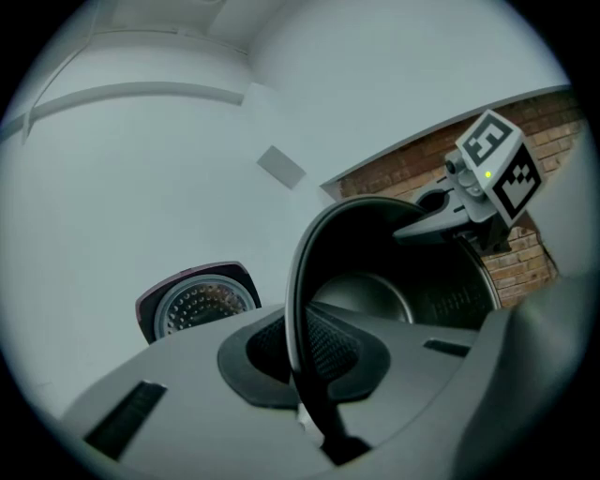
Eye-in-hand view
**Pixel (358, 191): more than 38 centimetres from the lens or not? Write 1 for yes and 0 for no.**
1

